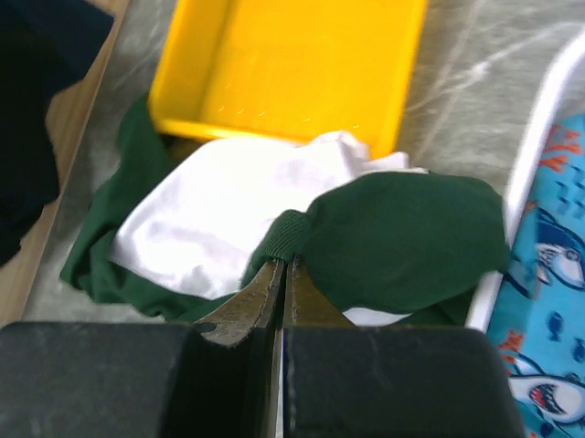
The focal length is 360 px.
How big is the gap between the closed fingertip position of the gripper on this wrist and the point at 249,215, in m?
0.137

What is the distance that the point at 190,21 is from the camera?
0.374m

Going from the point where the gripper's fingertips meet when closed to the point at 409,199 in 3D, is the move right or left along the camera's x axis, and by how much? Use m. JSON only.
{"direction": "right", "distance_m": 0.067}

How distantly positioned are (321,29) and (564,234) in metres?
0.297

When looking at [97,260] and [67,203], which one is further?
[67,203]

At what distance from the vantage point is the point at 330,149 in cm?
25.3

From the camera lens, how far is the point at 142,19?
18.22 inches

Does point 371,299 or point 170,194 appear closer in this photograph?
point 371,299

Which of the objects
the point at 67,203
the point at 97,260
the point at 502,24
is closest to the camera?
the point at 97,260

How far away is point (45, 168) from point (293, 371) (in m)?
0.359

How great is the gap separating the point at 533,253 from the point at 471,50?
198 mm

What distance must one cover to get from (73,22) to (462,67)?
1.192ft

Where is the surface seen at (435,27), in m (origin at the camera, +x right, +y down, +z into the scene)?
(0.131, -0.184, 0.344)

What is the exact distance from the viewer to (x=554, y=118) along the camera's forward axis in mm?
278

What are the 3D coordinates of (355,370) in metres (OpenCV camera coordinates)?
(0.005, 0.013, 0.031)

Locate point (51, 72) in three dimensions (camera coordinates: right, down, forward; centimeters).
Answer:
(-21.4, -12.5, 30.6)

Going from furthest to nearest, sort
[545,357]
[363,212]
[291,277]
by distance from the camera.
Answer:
[545,357] > [363,212] > [291,277]

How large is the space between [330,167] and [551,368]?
19.5 cm

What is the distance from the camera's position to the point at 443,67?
33.7 centimetres

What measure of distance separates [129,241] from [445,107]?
0.304m

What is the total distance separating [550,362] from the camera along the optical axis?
229 mm

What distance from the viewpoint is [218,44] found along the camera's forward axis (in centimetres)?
41.3

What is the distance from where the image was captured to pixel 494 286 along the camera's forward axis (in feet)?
0.731

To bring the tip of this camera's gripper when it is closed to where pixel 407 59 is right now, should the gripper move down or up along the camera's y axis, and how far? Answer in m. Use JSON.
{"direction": "up", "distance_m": 0.144}

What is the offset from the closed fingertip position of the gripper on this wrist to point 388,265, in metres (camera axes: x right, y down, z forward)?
(0.052, 0.007, 0.039)

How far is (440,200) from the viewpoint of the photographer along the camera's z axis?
0.208 m

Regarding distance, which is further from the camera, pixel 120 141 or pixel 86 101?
pixel 86 101
